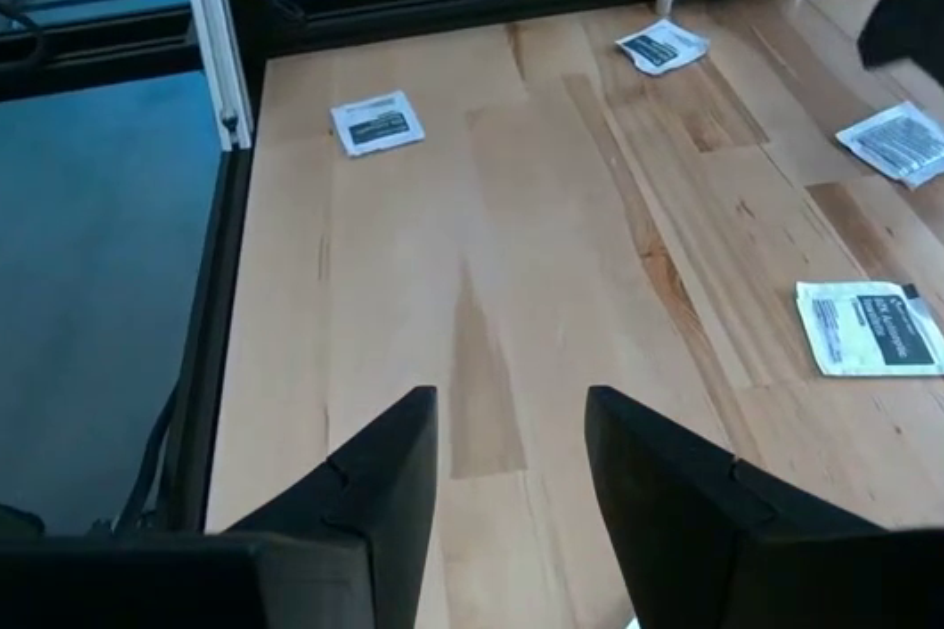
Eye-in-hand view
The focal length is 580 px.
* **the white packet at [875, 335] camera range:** 25.5 cm
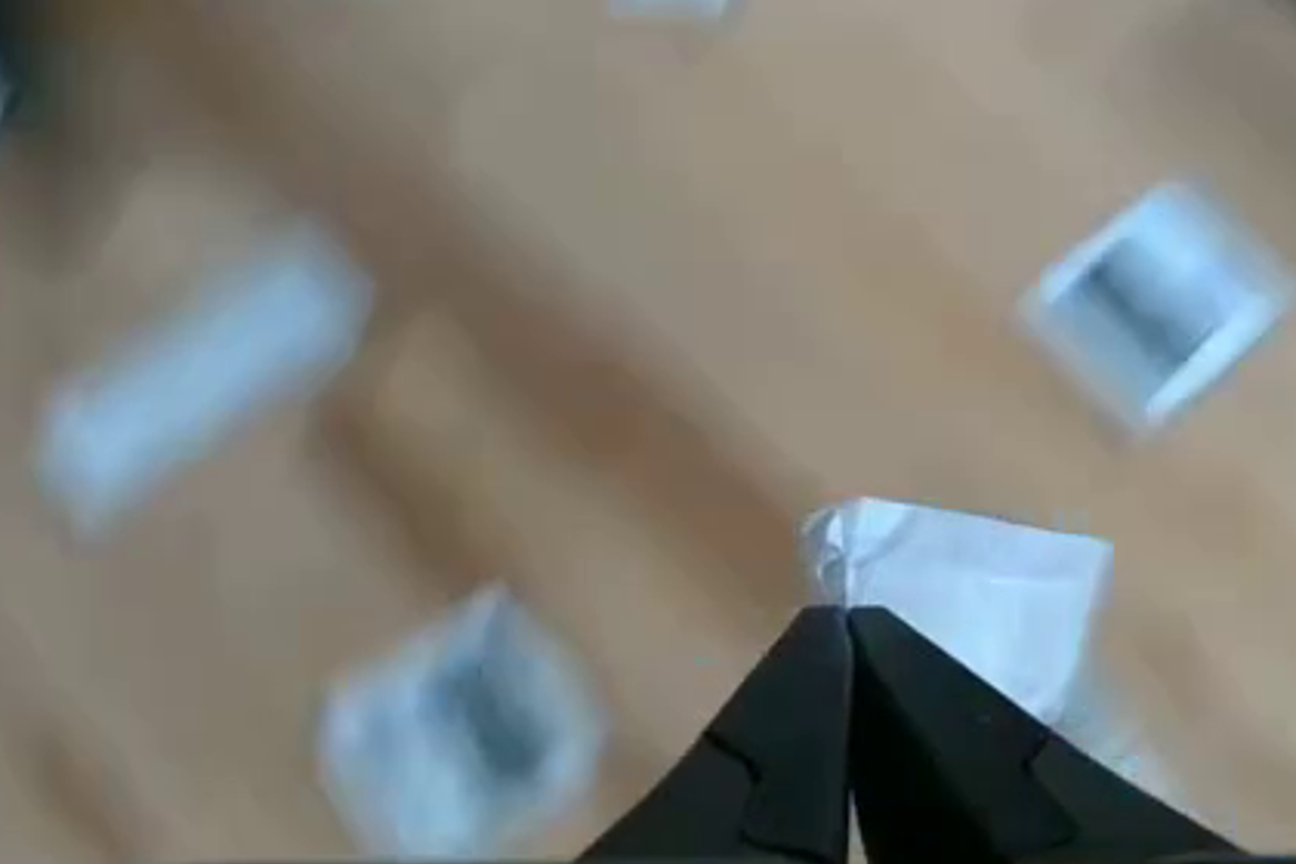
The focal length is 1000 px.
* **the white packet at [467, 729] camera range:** 24.0 cm
